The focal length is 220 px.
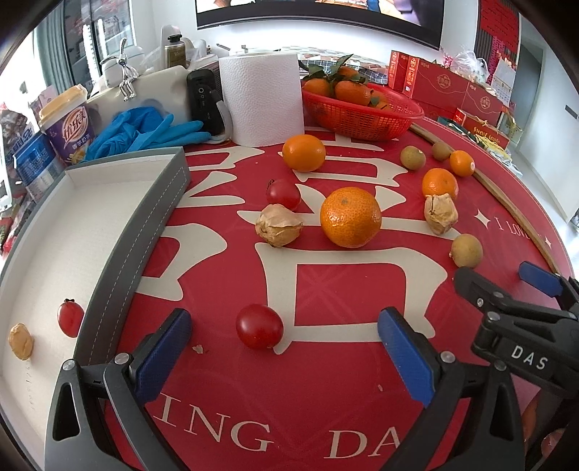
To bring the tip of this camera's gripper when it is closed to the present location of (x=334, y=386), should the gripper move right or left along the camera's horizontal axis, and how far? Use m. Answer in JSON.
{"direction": "right", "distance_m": 0.025}

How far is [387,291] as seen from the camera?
0.399 ft

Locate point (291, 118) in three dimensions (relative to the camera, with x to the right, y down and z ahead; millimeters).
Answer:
(8, -132, 201)

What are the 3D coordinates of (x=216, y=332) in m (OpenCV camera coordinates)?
(-0.036, 0.045, 0.109)

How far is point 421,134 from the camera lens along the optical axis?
0.822ft

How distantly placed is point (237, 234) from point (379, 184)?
13.1 centimetres

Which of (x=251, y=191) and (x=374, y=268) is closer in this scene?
(x=374, y=268)

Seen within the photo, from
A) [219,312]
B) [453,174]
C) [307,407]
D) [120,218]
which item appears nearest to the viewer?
[307,407]

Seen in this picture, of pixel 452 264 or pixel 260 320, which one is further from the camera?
pixel 452 264

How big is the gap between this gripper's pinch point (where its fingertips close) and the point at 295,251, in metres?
0.03

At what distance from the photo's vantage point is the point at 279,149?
21.3 centimetres

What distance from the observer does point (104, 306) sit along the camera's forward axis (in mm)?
88

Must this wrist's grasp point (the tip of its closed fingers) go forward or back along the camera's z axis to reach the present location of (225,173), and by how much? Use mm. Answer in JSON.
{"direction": "forward", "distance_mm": 59}

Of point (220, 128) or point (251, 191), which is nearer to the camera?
point (251, 191)

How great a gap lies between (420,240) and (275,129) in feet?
0.56

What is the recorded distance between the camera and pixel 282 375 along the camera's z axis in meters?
0.10

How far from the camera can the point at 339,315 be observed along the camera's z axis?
114mm

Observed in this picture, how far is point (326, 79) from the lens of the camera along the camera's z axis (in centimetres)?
21.0

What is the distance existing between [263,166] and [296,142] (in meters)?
0.04

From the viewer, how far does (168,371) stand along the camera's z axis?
0.251ft

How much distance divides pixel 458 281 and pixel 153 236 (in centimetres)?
21.1

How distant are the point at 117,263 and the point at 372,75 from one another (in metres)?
1.65

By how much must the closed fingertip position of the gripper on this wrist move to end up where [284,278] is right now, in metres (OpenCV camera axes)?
(0.000, -0.017, -0.003)

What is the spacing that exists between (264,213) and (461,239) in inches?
5.46

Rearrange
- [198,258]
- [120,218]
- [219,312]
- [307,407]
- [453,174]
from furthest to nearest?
[453,174], [120,218], [198,258], [219,312], [307,407]

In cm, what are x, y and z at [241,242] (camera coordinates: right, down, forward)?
(-2.7, -0.3, 14.3)

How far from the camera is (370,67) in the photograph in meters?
1.03
